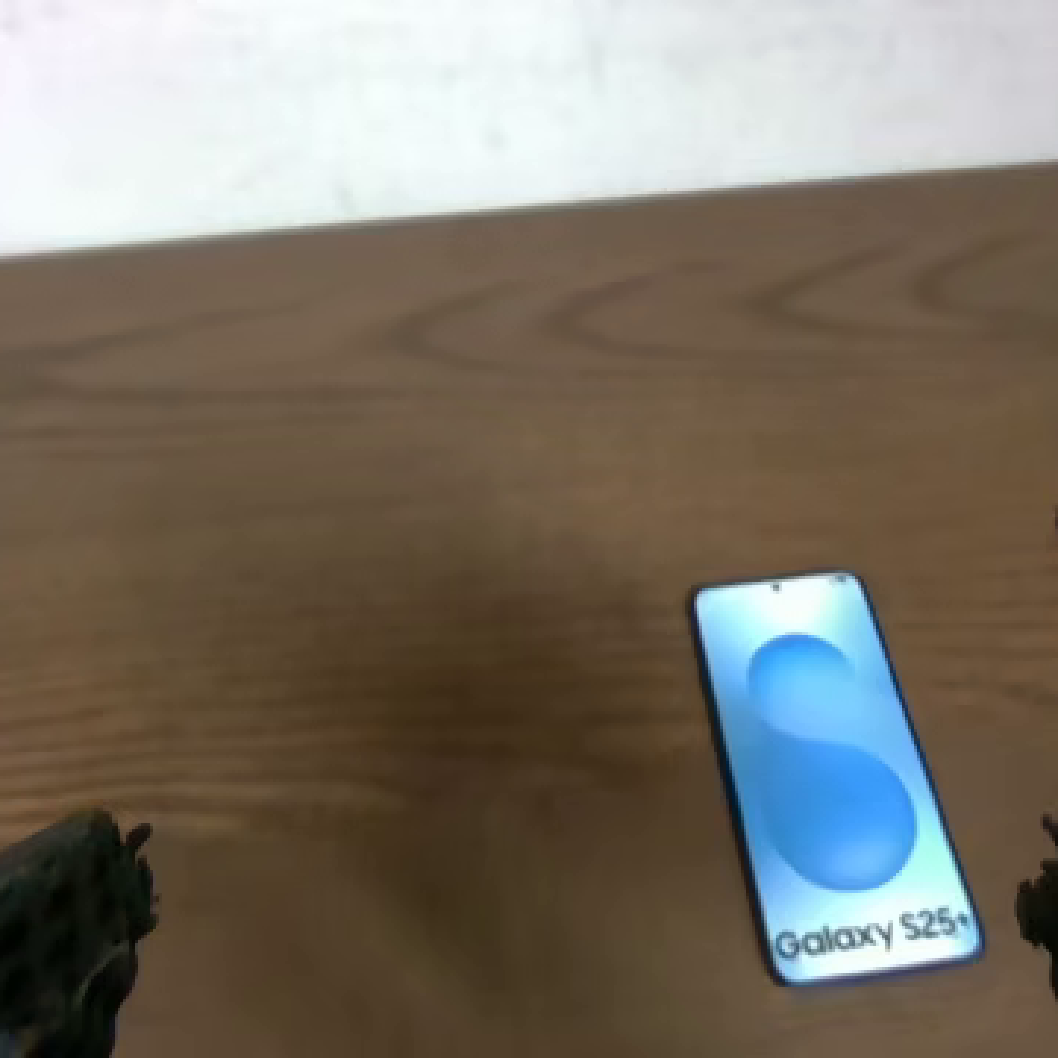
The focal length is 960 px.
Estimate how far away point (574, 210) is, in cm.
57.0
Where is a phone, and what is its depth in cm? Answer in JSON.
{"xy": [850, 862], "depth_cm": 34.1}
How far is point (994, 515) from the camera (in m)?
0.44
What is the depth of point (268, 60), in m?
0.49
